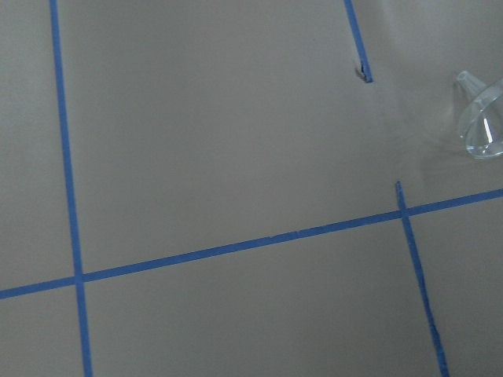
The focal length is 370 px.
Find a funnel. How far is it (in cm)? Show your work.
Location: (481, 121)
Endpoints: (479, 80), (479, 158)
Size in the image = 158 − 80 = 78 px
Real size ≈ 10.6 cm
Depth = focal length × real size ÷ size in the image = 370 × 10.6 ÷ 78 = 50.3 cm
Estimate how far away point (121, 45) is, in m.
0.488
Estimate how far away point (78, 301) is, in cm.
42.9
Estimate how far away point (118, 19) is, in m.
0.494
